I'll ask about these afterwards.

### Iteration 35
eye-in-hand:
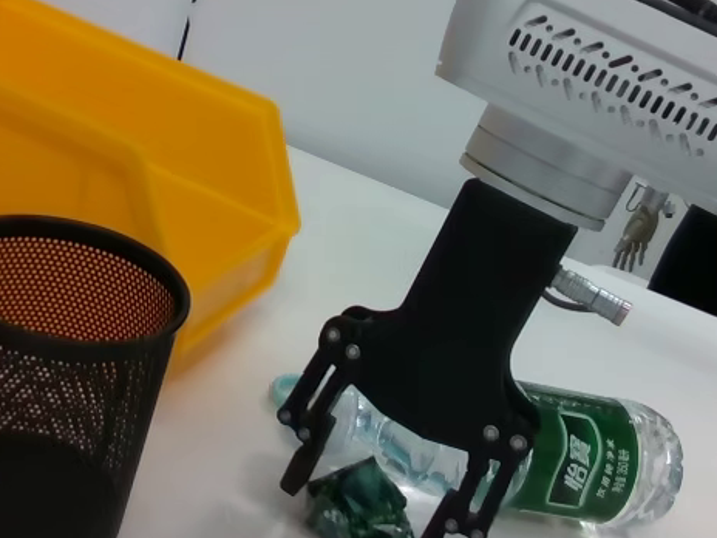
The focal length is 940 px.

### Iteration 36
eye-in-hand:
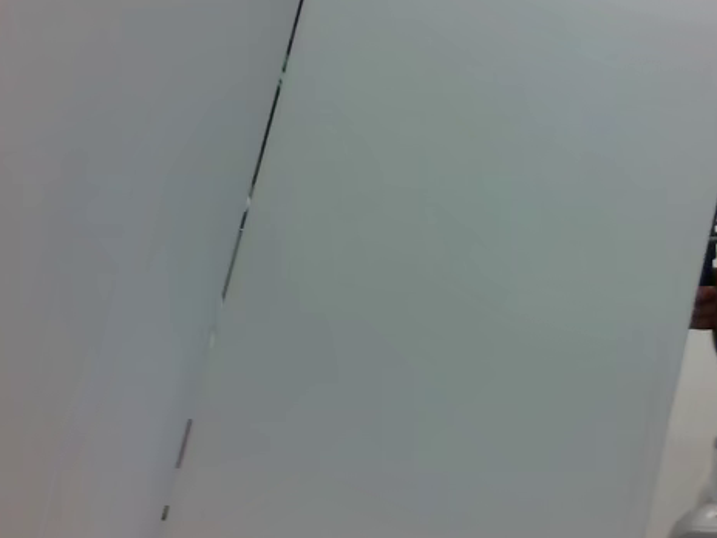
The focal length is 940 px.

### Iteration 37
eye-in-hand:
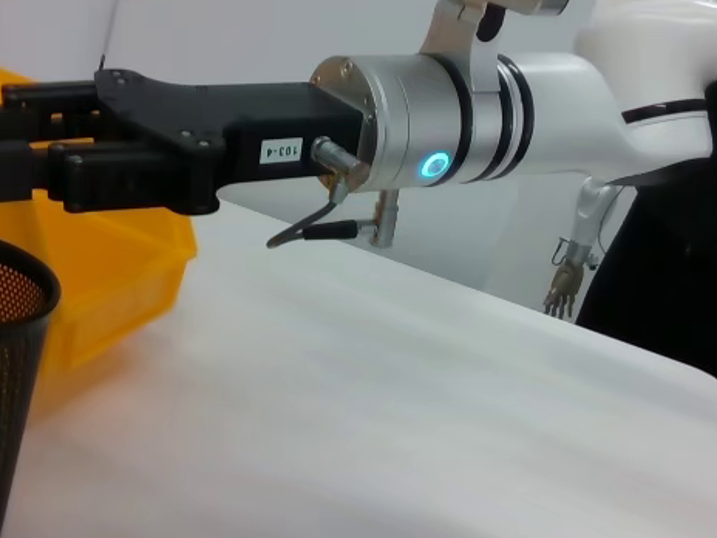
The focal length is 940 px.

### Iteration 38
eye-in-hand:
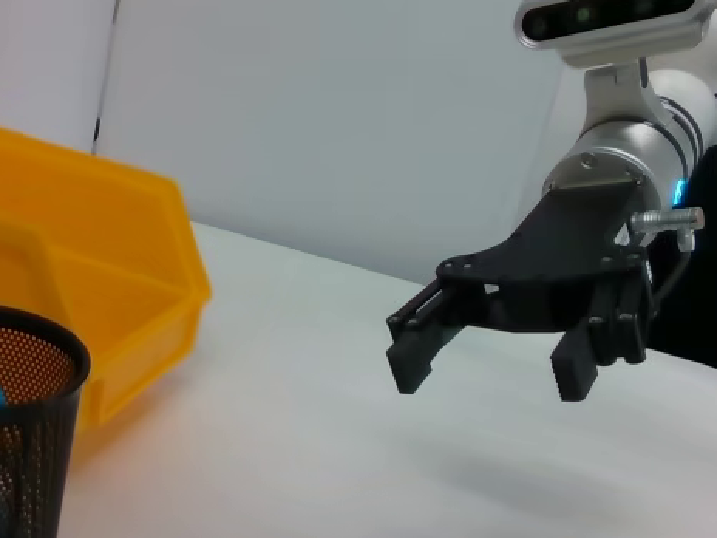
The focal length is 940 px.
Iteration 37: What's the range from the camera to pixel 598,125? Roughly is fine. approximately 41 centimetres
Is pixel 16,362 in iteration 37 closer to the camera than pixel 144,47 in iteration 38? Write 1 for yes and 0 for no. 1
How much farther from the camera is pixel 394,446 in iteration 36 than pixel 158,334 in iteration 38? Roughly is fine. 33 centimetres
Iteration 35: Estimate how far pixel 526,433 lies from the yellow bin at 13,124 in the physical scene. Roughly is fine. approximately 25 centimetres
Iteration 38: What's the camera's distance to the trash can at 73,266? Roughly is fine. approximately 55 centimetres
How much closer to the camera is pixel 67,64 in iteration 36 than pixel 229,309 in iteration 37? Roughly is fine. 8 centimetres
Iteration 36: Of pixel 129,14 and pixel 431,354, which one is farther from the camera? pixel 431,354
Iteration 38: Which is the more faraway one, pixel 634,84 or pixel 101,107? pixel 101,107
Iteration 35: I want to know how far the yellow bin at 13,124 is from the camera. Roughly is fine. approximately 40 centimetres
